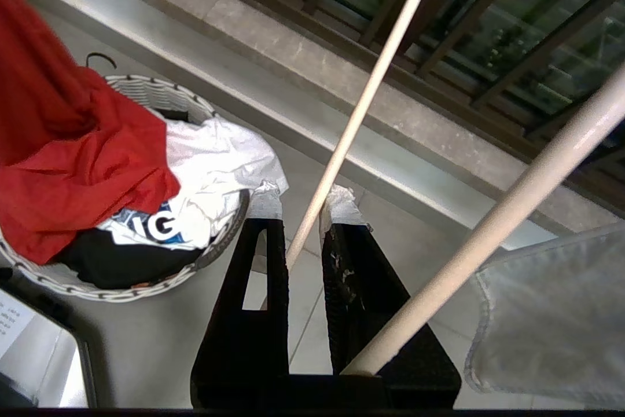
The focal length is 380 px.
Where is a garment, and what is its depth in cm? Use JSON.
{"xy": [111, 265], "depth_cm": 54.4}
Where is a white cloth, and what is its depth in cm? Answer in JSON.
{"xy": [222, 158], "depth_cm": 57.7}
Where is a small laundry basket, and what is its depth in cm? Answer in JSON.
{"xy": [155, 93], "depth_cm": 64.0}
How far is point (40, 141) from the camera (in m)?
0.489
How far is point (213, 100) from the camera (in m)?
1.017
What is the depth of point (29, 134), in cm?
47.1
